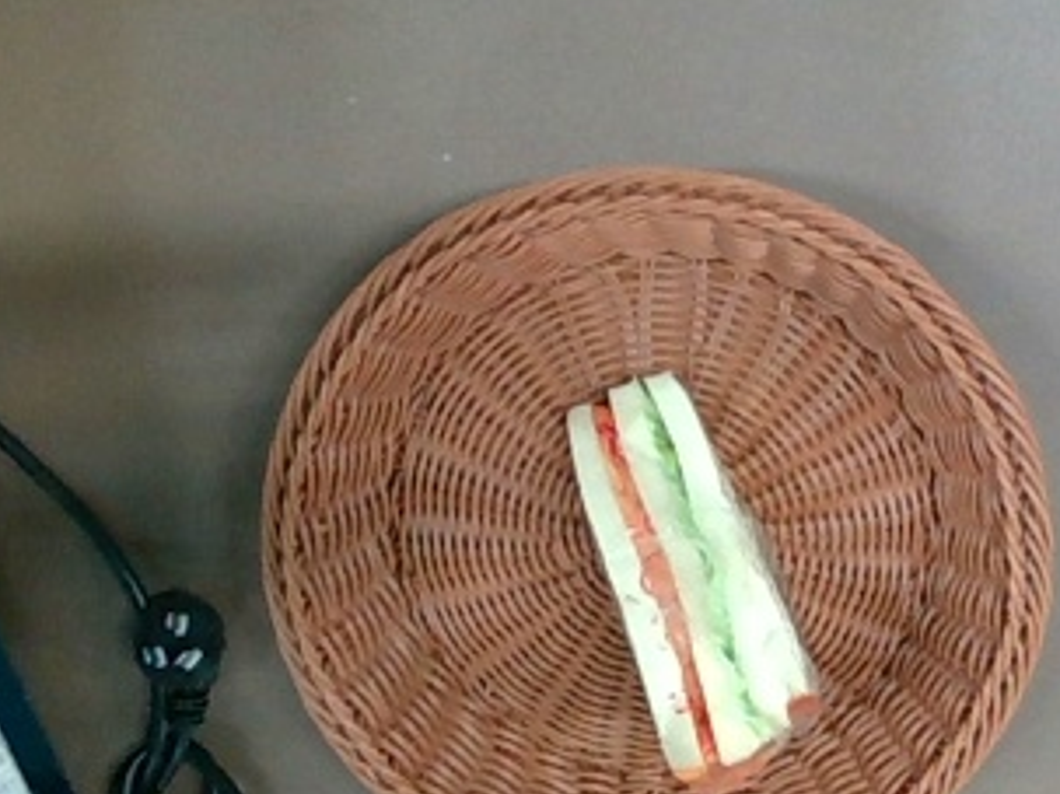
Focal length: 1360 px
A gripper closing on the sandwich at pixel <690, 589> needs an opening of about 5.3 centimeters.
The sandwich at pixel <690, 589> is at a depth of 46.3 centimeters.
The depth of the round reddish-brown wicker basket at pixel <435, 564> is 55.5 centimeters.
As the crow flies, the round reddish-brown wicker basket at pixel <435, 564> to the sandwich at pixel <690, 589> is 13.9 centimeters.
